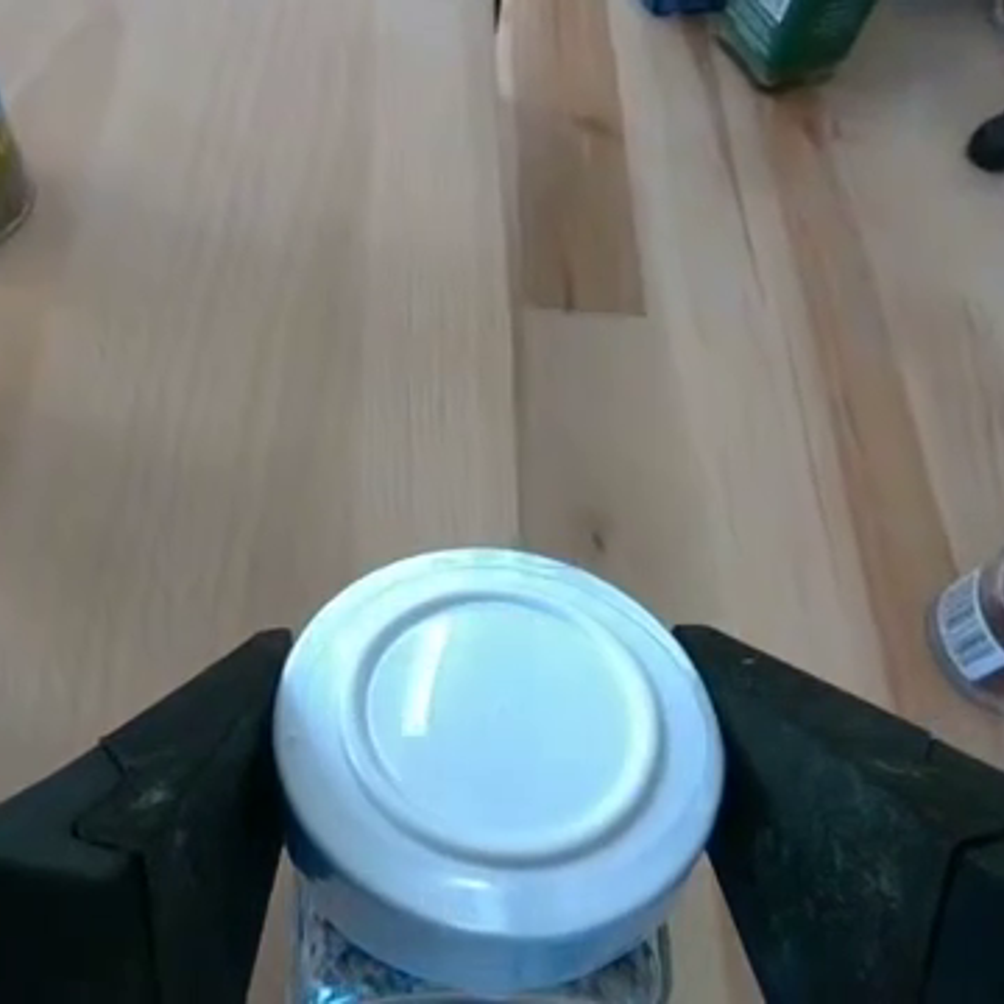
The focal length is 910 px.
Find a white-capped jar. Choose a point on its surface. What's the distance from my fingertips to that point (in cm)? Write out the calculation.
Where the fingertips would meet: at (491, 667), depth ≈ 11.0 cm
White-capped jar: at (492, 740), depth ≈ 8.5 cm
Forward = object depth - fingertip depth = 8.5 - 11.0 = -2.5 cm
Right of the fingertips ≈ -0.2 cm
Down from the fingertips ≈ 0.3 cm
Distance = √(forward² + right² + down²) = √((-2.5)² + (-0.2)² + 0.3²) = 2.5 cm
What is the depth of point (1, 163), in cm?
24.3
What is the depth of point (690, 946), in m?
0.219
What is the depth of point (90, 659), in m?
0.199
